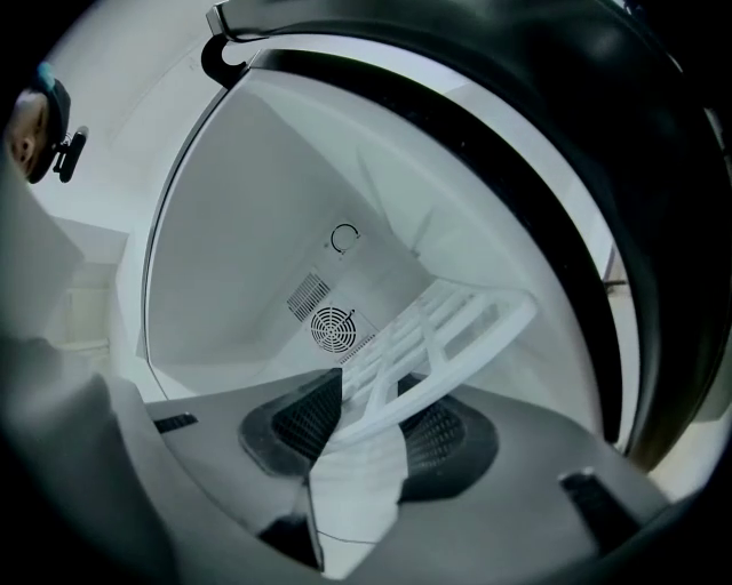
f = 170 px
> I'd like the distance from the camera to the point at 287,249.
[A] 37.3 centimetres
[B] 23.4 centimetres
B
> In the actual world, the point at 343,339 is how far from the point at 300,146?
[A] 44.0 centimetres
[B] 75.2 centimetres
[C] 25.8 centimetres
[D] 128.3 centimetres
C
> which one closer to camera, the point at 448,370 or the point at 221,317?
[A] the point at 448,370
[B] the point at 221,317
A
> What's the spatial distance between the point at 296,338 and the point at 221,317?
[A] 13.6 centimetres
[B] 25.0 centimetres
A
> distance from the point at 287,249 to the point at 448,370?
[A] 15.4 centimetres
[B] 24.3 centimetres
B
